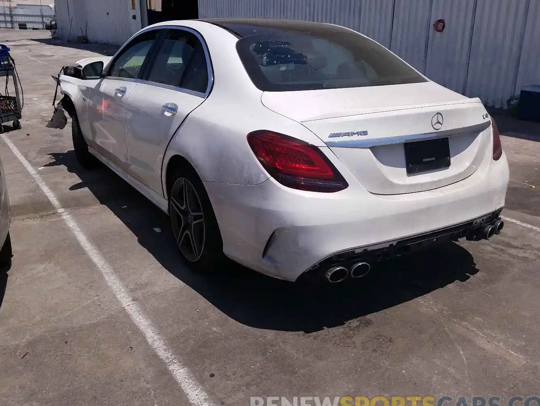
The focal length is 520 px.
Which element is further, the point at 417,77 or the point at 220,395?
the point at 417,77

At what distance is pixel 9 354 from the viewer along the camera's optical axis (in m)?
2.78

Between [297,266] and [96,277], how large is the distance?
1628 mm

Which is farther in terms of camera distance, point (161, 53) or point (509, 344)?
point (161, 53)

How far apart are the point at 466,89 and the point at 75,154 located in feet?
24.7

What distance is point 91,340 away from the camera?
9.52 ft

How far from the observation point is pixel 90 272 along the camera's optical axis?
368cm

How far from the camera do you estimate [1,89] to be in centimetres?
1265

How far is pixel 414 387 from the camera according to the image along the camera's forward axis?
8.45ft

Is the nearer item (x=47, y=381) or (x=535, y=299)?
(x=47, y=381)

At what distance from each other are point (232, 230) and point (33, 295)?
4.78 feet

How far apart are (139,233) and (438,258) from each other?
2402mm

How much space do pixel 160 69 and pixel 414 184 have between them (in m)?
2.24

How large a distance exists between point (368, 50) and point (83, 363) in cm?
285

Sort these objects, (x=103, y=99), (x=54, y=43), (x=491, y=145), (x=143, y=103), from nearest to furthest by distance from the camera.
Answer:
(x=491, y=145) < (x=143, y=103) < (x=103, y=99) < (x=54, y=43)

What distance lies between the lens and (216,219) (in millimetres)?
3107

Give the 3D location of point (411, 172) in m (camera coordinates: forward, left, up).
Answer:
(2.86, -0.78, 0.17)

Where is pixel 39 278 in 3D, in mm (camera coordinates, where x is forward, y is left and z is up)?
(3600, 1616, -526)

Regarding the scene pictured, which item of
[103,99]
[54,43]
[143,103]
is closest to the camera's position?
[143,103]

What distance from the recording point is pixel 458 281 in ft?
11.8

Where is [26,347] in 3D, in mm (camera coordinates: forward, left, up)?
(2840, 1343, -798)

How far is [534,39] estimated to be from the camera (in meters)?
8.91

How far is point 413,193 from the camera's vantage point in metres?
2.86
